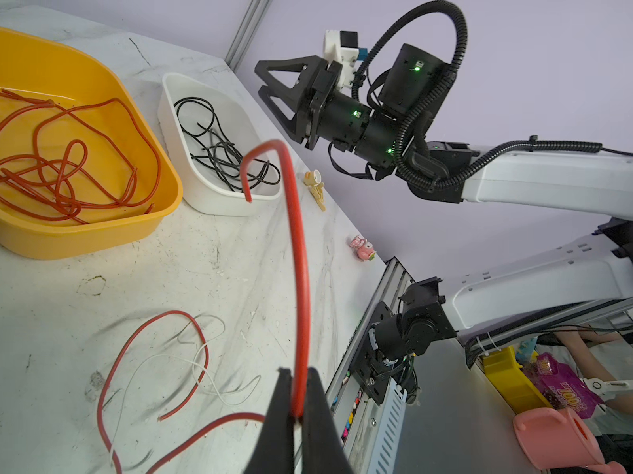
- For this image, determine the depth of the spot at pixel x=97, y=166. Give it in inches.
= 12.3
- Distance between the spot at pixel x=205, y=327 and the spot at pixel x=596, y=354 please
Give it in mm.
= 1392
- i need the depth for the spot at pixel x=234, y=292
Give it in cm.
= 35.6
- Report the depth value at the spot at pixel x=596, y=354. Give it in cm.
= 104.2
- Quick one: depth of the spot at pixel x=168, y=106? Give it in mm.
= 375
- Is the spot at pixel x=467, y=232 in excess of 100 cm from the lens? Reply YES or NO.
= NO
